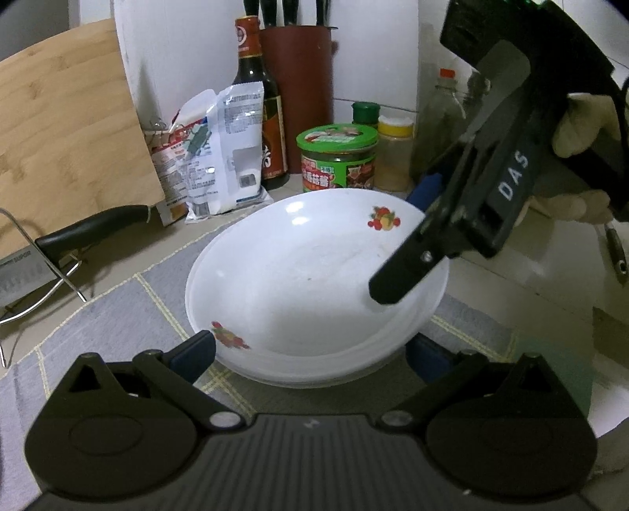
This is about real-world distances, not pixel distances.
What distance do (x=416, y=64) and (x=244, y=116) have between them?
237mm

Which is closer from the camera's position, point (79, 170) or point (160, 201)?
point (79, 170)

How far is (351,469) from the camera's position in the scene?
4.4 centimetres

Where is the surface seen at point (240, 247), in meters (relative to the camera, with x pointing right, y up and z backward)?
(-0.051, 0.011, -0.208)

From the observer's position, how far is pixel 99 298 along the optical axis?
244 millimetres

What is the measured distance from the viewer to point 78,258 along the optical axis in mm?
230

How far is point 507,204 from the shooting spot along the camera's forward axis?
0.259 feet

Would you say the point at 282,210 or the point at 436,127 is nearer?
the point at 282,210

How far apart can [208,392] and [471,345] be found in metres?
0.193

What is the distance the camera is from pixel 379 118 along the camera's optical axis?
340mm

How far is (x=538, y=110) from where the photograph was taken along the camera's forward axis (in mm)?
79

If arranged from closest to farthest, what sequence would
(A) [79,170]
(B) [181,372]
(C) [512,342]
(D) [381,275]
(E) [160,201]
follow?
(B) [181,372] < (D) [381,275] < (C) [512,342] < (A) [79,170] < (E) [160,201]

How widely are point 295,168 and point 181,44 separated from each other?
262mm

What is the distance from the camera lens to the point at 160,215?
0.326m

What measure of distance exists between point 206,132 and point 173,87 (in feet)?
0.406

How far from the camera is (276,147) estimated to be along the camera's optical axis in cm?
36.0

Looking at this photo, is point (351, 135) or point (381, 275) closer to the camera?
point (381, 275)

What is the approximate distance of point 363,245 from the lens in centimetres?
22.3

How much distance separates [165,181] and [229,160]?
8.5 centimetres

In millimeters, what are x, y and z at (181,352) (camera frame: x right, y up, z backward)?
(-51, -35, -103)

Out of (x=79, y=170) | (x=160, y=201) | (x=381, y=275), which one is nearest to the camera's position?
(x=381, y=275)

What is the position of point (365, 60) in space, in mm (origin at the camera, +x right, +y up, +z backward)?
(80, 297, -350)

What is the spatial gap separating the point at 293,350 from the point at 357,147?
0.236 m
